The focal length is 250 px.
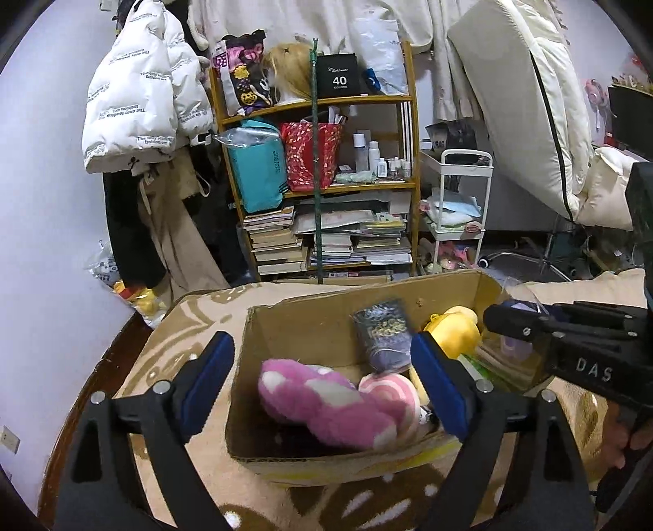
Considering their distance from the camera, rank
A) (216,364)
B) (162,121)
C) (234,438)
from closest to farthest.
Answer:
(216,364) → (234,438) → (162,121)

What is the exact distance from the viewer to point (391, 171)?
0.907 m

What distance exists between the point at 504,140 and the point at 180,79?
110.4 centimetres

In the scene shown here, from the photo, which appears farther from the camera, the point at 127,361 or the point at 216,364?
the point at 127,361

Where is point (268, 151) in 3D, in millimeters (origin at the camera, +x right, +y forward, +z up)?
(-180, 757, 379)

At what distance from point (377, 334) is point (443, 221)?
0.690 m

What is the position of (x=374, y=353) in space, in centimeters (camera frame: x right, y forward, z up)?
(4.6, 21.0, -7.6)

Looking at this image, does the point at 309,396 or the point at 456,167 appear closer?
the point at 309,396

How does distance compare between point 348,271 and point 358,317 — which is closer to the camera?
point 358,317

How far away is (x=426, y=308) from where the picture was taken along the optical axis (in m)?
0.246

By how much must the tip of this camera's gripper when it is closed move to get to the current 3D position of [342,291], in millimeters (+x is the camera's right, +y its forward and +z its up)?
(18, 98, 12)

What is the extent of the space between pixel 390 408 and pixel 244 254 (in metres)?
0.983

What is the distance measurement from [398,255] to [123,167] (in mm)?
1049

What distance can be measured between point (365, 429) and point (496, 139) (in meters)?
1.049

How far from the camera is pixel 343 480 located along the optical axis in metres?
0.150

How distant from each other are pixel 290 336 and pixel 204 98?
80.6 centimetres

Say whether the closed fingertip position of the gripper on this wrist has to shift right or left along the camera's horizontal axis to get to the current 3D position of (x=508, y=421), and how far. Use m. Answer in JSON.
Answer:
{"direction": "right", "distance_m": 0.060}

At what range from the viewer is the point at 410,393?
0.185 meters

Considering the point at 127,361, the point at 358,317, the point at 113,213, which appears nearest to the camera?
the point at 358,317

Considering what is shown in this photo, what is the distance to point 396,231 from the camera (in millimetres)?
968

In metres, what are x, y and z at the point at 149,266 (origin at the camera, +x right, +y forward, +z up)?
(-0.648, 0.778, -0.002)

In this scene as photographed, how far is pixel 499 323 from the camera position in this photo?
136 mm

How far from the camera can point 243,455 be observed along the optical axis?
115 millimetres

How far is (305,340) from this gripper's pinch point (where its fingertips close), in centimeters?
12.7

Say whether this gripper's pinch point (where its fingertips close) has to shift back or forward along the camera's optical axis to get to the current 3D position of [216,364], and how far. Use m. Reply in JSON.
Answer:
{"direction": "back", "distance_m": 0.038}

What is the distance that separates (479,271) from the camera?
23.0 cm

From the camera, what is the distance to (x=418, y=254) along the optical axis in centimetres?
104.3
